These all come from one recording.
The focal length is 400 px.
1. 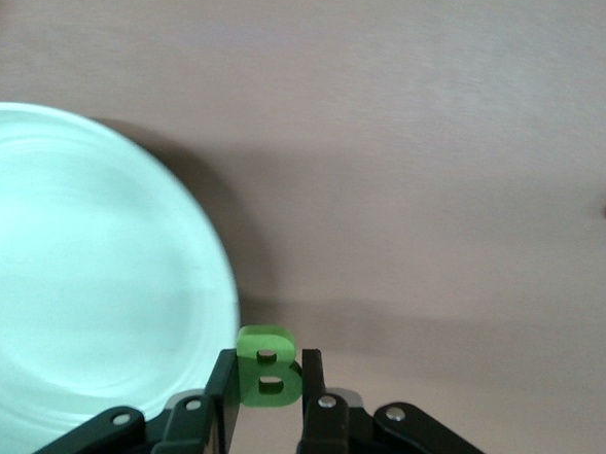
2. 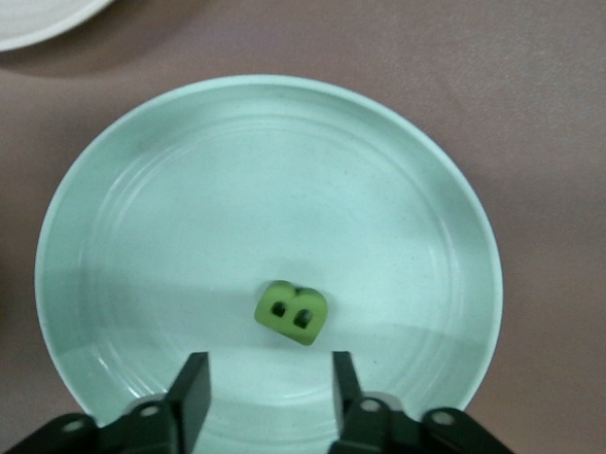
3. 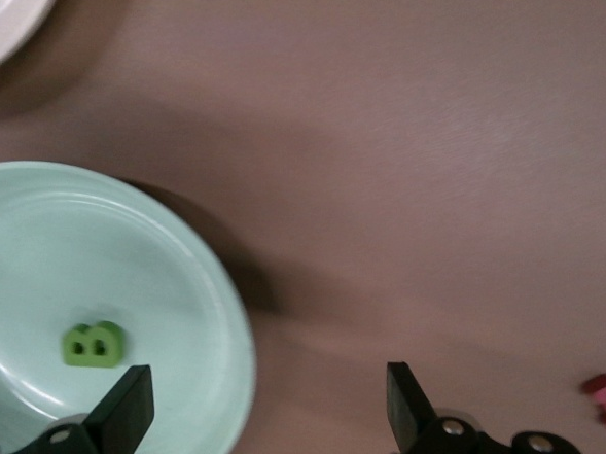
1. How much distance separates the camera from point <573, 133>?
19.7 cm
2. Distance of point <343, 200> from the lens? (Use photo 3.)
20.6 cm
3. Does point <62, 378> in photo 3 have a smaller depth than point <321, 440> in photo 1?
No
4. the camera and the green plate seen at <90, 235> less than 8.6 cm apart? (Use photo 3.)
No
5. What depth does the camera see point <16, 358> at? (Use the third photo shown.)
22.3 cm
